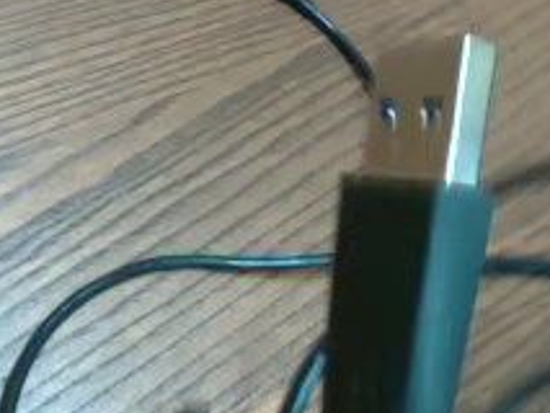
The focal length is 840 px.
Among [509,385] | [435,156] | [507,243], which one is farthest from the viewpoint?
[507,243]

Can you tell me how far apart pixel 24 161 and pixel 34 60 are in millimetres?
43

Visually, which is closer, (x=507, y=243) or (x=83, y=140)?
(x=83, y=140)

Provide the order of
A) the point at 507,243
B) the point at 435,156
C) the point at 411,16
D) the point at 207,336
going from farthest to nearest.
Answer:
the point at 411,16 → the point at 507,243 → the point at 207,336 → the point at 435,156

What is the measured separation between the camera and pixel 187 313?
1.012 ft

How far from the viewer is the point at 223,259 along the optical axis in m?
0.323

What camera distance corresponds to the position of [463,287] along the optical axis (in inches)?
3.24

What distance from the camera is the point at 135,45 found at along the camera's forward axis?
0.351 m

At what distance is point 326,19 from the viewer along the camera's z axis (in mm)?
398

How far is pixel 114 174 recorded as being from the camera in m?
0.321

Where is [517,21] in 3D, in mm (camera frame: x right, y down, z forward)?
(135, -102, 463)

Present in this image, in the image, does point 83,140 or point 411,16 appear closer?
point 83,140

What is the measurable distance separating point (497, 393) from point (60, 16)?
23.4cm

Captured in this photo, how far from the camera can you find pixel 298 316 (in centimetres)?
32.6

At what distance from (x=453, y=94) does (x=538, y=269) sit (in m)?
0.327

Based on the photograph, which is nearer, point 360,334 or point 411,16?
point 360,334

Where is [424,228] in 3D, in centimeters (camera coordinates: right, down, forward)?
(1.5, 0.2, 8.1)

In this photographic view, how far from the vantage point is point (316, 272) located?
33.8 centimetres

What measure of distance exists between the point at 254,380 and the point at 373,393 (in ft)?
0.751

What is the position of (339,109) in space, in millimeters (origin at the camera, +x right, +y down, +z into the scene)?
(30, -43, 381)

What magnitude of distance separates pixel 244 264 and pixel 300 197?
4.3 centimetres

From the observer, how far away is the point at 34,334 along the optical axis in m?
0.283

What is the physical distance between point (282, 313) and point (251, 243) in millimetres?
30
